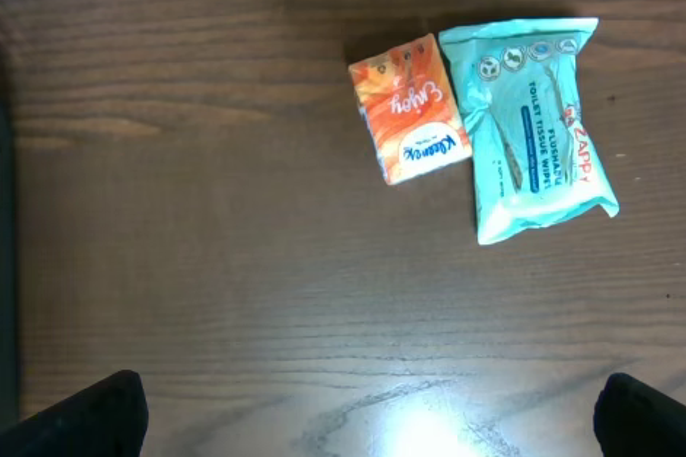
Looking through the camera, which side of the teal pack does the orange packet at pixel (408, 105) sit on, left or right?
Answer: Left.
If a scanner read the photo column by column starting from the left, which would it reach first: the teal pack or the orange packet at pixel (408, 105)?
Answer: The orange packet.
